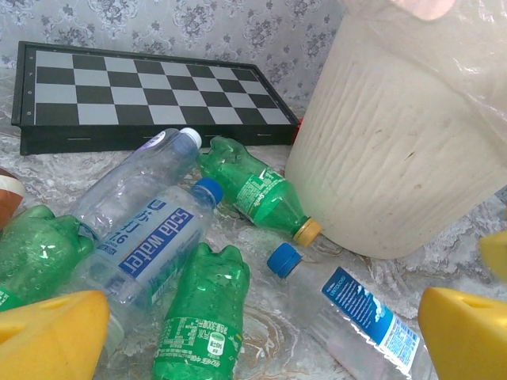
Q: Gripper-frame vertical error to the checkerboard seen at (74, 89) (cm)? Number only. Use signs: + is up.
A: +2.2
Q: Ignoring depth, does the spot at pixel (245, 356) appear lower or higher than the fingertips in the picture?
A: lower
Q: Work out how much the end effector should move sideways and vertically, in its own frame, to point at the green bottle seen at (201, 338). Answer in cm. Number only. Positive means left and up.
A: [+3.9, -10.3]
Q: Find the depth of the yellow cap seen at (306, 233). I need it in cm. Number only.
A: 32.3
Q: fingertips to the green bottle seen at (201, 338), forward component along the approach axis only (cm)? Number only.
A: 7.2
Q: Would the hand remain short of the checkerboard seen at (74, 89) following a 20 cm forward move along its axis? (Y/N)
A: Y
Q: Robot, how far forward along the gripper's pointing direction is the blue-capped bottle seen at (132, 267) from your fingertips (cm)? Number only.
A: 11.0
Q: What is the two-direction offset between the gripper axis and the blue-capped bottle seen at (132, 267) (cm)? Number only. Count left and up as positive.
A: [+9.4, -7.6]
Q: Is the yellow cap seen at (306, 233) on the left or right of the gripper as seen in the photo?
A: right
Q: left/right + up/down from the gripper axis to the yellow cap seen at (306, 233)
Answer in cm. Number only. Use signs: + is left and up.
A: [-4.8, -10.8]
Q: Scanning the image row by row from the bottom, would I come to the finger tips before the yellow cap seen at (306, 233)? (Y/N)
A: Y
